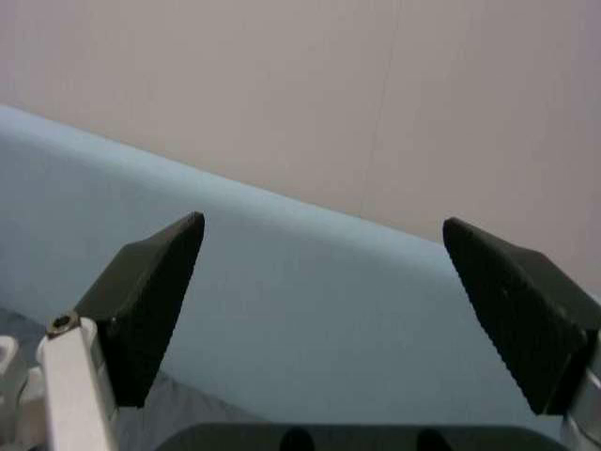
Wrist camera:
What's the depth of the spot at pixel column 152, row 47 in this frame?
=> 76.9 cm
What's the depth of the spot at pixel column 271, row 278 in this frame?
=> 55.0 cm
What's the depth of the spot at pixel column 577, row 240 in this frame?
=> 70.9 cm
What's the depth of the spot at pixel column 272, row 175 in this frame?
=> 78.9 cm
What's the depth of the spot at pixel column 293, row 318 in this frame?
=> 55.8 cm
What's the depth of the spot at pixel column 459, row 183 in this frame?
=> 72.9 cm
